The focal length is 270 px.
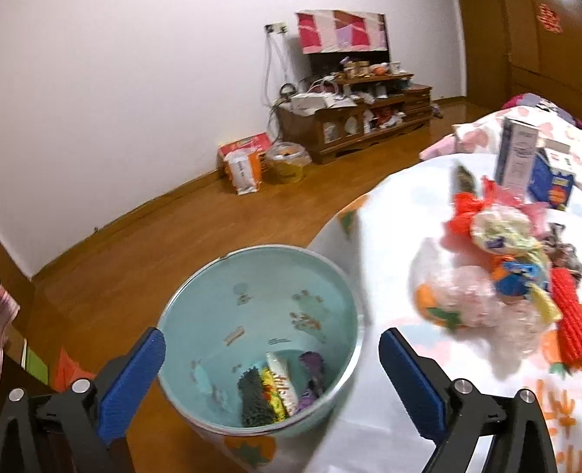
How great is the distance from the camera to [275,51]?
1.670m

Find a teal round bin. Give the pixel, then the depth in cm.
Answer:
[227,300], 35.7 cm

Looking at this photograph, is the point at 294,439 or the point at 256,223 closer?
the point at 294,439

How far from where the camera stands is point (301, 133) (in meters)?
1.838

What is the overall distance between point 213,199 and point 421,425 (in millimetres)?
1787

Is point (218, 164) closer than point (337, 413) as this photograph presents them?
No

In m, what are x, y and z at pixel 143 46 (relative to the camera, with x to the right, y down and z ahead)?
(-0.905, -1.257, 1.199)

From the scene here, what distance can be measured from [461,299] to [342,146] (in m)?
1.803

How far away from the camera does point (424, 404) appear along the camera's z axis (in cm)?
6.3

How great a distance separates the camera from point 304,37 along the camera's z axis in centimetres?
155.0

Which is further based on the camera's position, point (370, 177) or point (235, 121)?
point (235, 121)

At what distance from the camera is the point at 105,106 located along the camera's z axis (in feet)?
4.161

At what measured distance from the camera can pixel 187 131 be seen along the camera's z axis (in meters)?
1.679

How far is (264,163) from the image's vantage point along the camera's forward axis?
1734 mm

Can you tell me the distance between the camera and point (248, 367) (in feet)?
1.382

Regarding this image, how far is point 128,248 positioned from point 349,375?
5.567 ft

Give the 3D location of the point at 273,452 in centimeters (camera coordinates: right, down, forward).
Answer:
(-2.0, 33.0, 31.2)

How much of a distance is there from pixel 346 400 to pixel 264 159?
1.676 m
